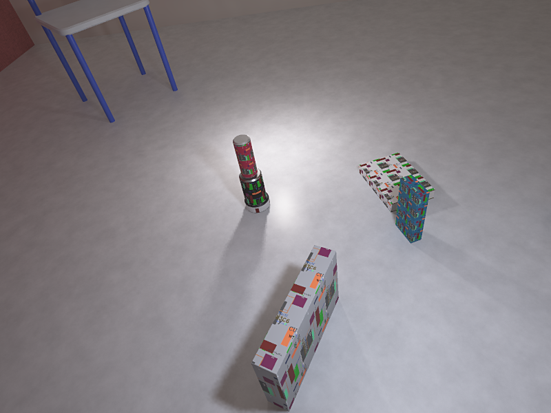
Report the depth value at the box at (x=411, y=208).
Around 40.7 inches.
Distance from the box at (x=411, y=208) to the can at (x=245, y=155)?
About 19.6 inches apart.
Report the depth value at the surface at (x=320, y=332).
About 36.3 inches from the camera.
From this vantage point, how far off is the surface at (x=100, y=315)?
Estimated at 42.8 inches.
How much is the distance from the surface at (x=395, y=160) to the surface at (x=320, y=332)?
approx 27.4 inches
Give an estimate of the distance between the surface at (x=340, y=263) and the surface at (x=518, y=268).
About 18.2 inches apart.
